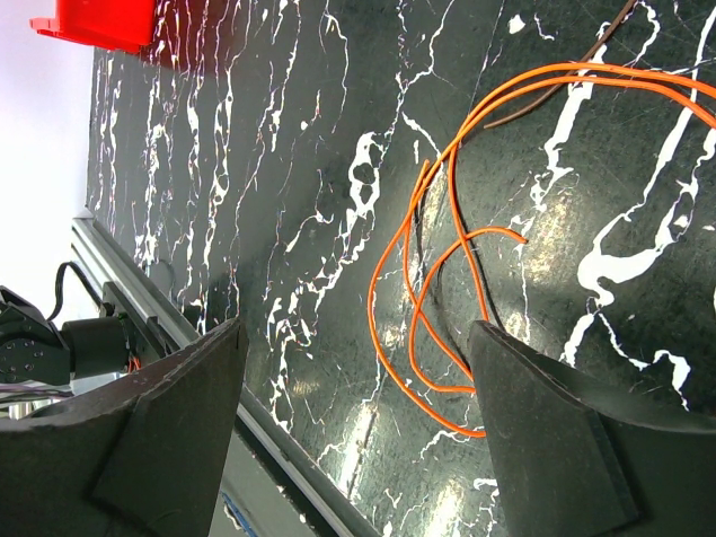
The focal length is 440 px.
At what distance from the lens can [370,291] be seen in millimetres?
235

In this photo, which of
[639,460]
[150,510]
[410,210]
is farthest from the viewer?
[410,210]

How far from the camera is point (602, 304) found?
155 millimetres

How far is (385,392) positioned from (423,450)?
1.36 inches

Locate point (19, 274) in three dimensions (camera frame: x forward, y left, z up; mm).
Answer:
(681, 524, -10)

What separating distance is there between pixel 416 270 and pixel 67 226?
2.261 ft

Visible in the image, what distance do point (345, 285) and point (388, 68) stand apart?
116mm

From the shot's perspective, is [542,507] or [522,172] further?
[522,172]

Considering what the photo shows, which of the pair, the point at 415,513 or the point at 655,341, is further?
the point at 415,513

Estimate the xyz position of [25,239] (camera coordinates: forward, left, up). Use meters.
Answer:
(0.666, 0.504, 0.044)

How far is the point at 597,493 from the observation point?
2.69 inches

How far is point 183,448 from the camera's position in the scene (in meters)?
0.096

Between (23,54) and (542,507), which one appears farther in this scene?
(23,54)

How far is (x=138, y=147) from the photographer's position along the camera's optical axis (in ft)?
1.561

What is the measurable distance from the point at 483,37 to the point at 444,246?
8.9 centimetres

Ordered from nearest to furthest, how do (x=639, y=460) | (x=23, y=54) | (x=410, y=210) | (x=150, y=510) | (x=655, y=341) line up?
1. (x=639, y=460)
2. (x=150, y=510)
3. (x=655, y=341)
4. (x=410, y=210)
5. (x=23, y=54)

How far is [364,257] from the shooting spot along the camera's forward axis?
23.8cm

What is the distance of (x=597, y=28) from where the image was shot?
5.98 inches

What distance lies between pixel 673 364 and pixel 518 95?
0.112 meters

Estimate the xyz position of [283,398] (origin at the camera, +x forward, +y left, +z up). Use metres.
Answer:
(0.300, 0.051, -0.089)

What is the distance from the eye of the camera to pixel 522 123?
0.566 feet

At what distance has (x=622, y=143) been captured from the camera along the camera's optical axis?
14.8 cm

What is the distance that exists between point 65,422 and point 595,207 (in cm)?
16.2
